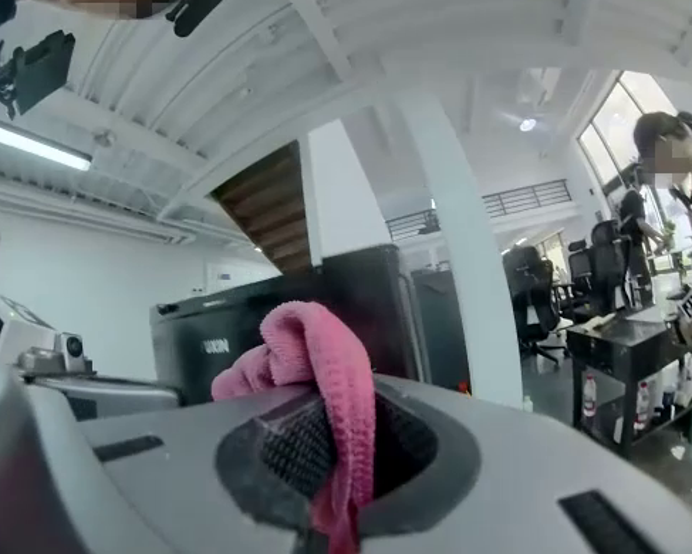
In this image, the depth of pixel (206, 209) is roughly 2.4 m.
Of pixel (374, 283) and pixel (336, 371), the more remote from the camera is pixel (374, 283).
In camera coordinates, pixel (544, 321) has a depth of 1.4 m.
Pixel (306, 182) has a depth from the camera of 1.6 m.
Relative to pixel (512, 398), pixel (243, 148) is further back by 0.9 m.
